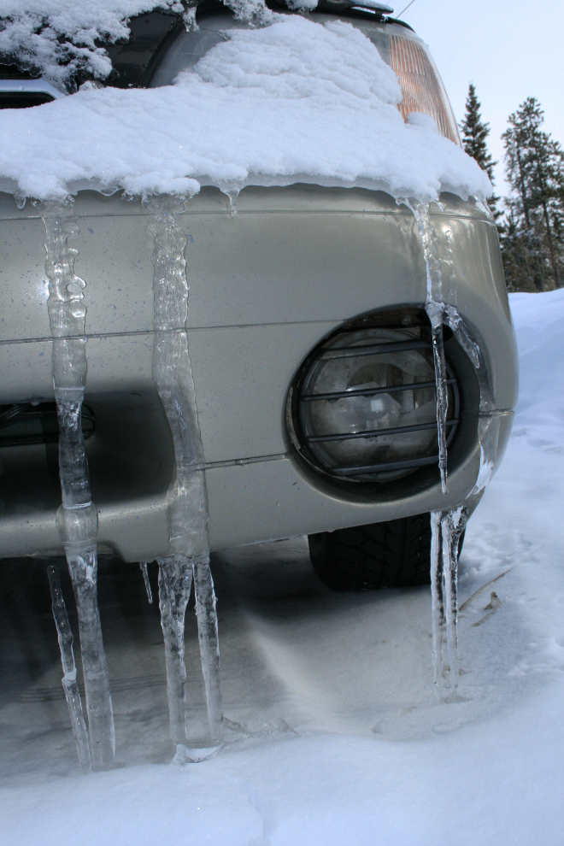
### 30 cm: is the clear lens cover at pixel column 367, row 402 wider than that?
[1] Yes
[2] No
[2] No

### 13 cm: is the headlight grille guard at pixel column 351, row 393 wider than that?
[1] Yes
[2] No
[1] Yes

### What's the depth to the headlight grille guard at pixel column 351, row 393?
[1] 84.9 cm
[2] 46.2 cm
[1] 84.9 cm

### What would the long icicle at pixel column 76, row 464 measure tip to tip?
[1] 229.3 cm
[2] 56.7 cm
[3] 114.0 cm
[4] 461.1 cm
[2] 56.7 cm

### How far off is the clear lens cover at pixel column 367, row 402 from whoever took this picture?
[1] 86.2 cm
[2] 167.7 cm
[1] 86.2 cm

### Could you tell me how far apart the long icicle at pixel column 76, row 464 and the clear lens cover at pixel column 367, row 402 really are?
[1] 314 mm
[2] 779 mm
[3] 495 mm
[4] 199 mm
[1] 314 mm

